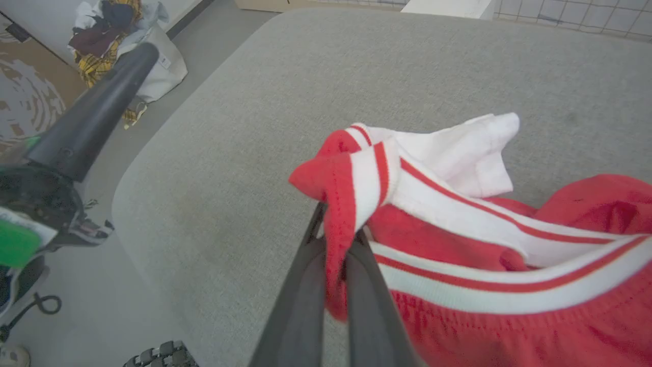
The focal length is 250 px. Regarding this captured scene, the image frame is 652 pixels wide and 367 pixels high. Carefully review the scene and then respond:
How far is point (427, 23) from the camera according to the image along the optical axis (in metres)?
0.32

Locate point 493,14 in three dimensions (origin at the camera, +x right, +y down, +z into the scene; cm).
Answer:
(48.4, -48.3, 69.8)

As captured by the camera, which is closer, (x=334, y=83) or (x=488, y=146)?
(x=488, y=146)

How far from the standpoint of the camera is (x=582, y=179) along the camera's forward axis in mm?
171

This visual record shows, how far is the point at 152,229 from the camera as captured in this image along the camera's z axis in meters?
0.31

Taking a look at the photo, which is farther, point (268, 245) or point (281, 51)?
point (281, 51)

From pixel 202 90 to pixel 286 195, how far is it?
1.006 ft

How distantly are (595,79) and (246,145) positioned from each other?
0.35 m

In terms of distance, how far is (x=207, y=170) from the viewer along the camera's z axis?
12.36 inches

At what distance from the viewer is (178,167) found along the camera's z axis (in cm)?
34.2

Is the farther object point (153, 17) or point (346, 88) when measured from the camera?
point (153, 17)

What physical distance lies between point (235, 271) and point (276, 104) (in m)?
0.21

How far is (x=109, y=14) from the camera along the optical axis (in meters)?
0.98

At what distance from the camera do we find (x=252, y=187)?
10.76 inches

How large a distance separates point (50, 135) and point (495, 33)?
39.8 centimetres

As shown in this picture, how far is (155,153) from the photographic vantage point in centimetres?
39.0

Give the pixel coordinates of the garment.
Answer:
(458, 214)

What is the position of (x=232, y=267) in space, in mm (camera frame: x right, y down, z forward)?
(-91, 84, 243)
